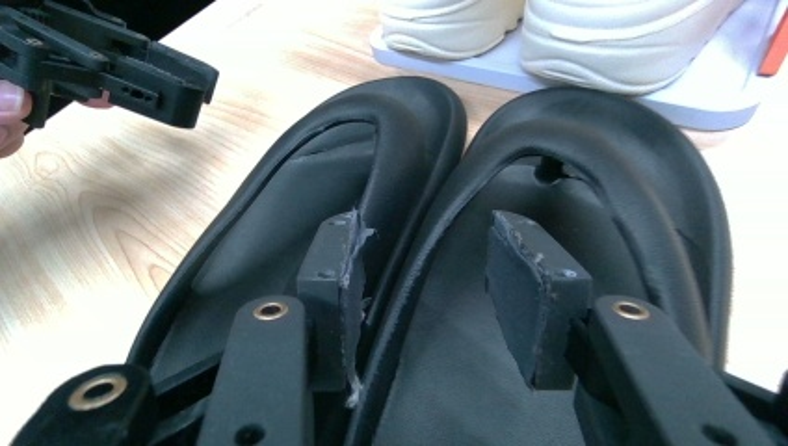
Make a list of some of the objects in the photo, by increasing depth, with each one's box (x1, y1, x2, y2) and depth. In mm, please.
- white shoe: [520, 0, 742, 95], 184 mm
- light purple tray: [370, 0, 788, 130], 197 mm

